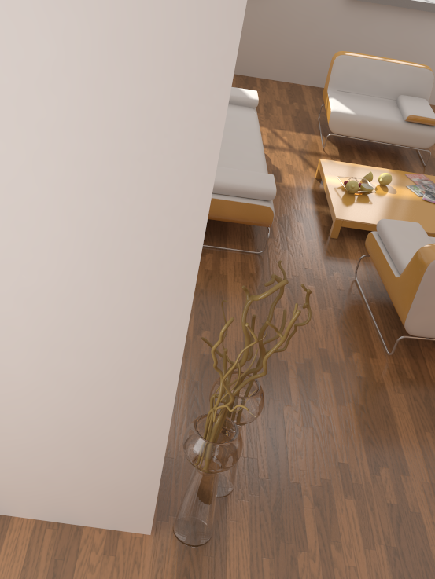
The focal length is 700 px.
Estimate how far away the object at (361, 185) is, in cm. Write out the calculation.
Endpoints: (341, 186), (375, 187)
True size: about 24.0 cm
Size in pixels = sqrt((375 - 341)^2 + (187 - 186)^2) = 34 px
Distance from the camera = focal length * true size / size in pixels = 700 * 24.0 / 34 = 494.1 cm
